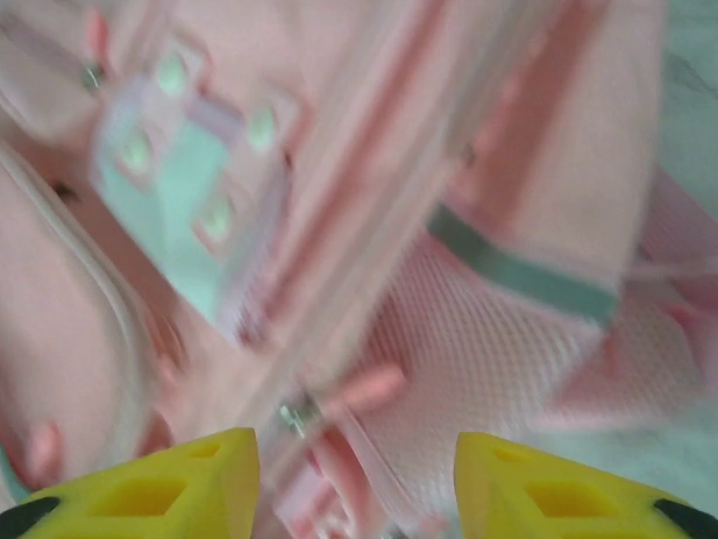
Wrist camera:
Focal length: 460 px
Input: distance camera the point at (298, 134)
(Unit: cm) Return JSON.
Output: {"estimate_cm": 15}
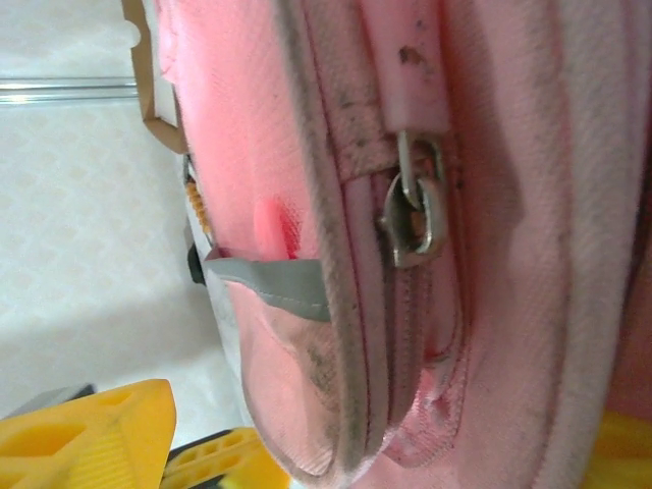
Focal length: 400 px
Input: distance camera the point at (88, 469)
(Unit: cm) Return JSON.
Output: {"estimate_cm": 6}
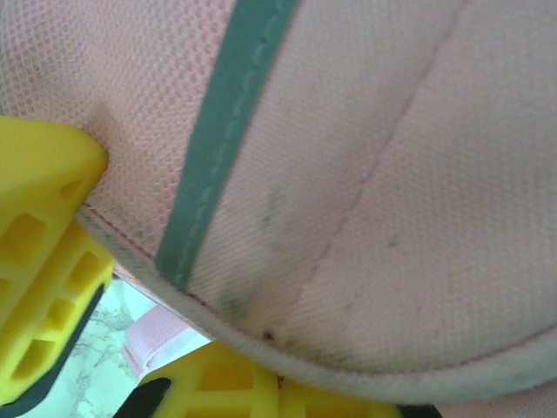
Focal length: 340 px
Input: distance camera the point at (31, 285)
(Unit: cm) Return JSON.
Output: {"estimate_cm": 8}
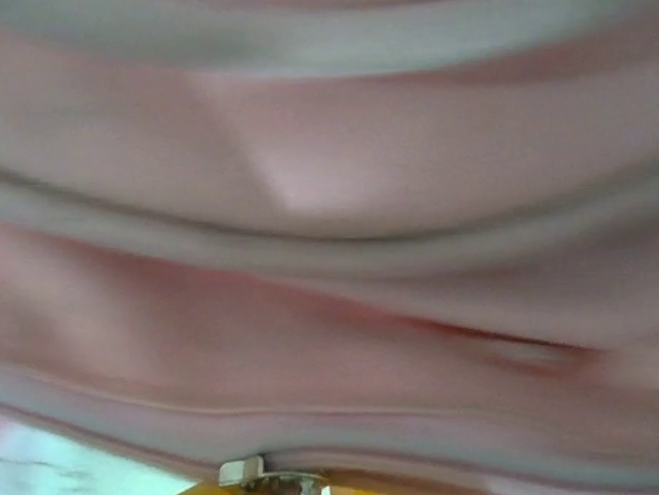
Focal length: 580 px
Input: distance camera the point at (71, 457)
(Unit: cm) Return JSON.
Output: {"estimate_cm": 13}
